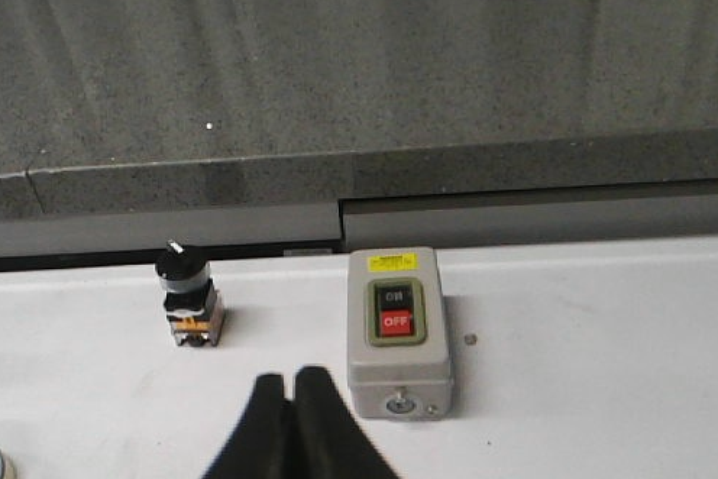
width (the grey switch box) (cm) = 5.6
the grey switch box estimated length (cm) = 10.8
